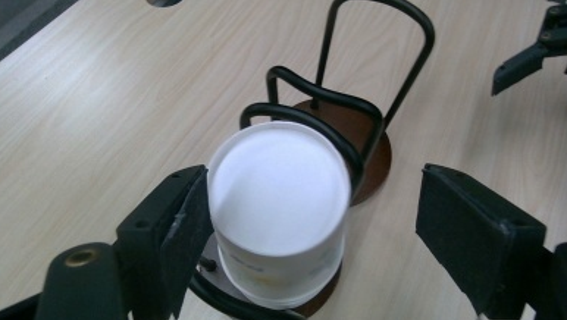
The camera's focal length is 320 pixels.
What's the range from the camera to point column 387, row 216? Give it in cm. It's roughly 26.2 centimeters from the lens.
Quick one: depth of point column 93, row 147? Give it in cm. Roughly 29.0 centimeters from the viewpoint.
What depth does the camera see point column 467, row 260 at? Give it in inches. Estimated at 3.0 inches.
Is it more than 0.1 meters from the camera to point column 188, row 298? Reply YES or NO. YES.
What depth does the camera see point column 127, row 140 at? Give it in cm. Point column 127, row 140 sits about 29.4 centimeters away.
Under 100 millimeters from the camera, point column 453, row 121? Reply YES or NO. NO.
